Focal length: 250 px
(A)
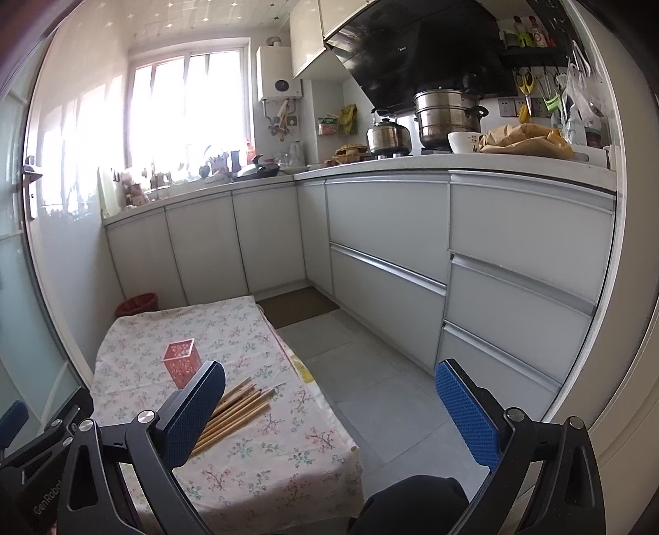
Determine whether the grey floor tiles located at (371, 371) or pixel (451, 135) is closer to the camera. Pixel (451, 135)
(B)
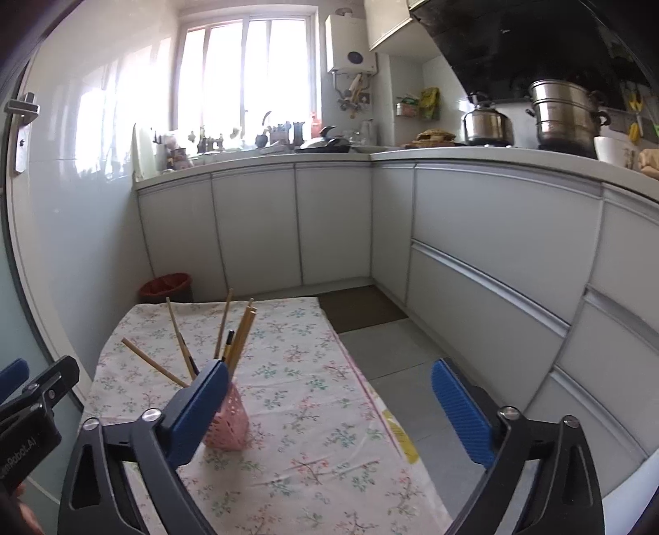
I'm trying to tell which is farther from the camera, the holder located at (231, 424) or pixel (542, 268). Pixel (542, 268)
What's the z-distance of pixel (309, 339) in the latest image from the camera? 57.2 cm
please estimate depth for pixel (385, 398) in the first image 83.0 cm
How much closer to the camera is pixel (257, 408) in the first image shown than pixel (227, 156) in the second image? 87.8 cm
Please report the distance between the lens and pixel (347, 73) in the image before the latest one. 135.1 cm
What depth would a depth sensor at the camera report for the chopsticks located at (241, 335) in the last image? 30.1 cm
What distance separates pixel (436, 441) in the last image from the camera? 59.6 cm
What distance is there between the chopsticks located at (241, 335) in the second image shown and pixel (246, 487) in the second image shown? 22.1 cm
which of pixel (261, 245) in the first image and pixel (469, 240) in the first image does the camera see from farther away Pixel (261, 245) in the first image
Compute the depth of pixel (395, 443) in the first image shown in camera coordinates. 65.7 cm
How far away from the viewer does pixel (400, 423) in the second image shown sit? 67.5 cm
